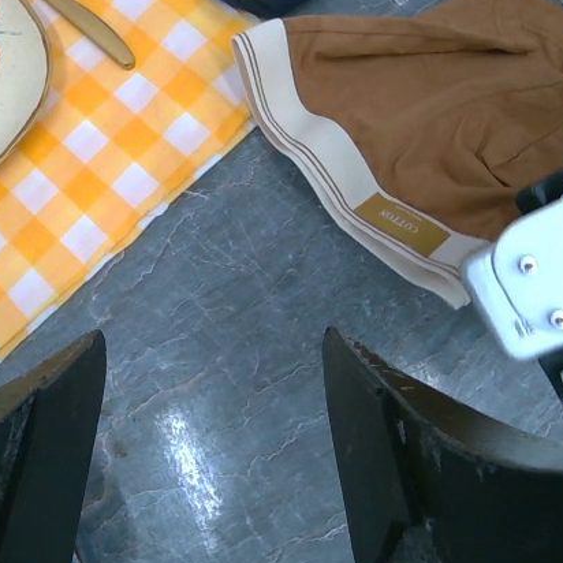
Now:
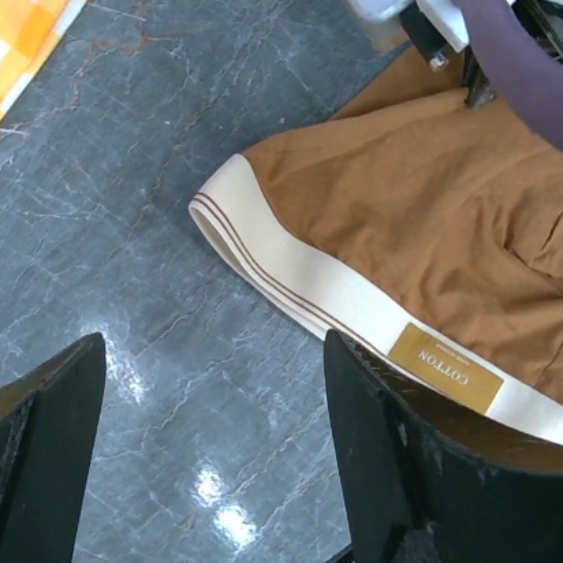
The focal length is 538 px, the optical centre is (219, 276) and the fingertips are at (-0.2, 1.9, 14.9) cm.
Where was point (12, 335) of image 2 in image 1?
[162, 352]
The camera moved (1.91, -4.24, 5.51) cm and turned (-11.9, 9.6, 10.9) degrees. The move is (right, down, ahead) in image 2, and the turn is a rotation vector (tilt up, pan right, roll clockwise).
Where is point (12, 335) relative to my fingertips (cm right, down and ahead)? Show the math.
Same point in image 1: (162, 352)
Lens distortion: small
Corrected for the turn = (162, 352) rotated by (11.9, -9.6, -10.9) degrees = (75, 259)
Disparity in y = 259 - 335 = -76 px
Pixels from centre = 259 - 276 = -17 px
Depth = (focal length * move down - pixels from centre * move ahead) / disparity = (538 * (-4.24) - (-17) * 5.51) / (-76) = (-2281.12 - (-93.67)) / (-76) = -2187.45 / (-76) = 28.8 cm
Right of the camera = (x - centre x) * depth / focal length = (12 - 219) * 28.8 / 538 = -11.1 cm
Down from the camera = (y - centre y) * depth / focal length = (335 - 276) * 28.8 / 538 = 3.2 cm
Offset = (right, down, depth) - fingertips = (-11.1, 3.2, 28.8) - (-0.2, 1.9, 14.9) = (-10.9, 1.3, 13.9) cm
Would the fingertips close on that exact spot? no
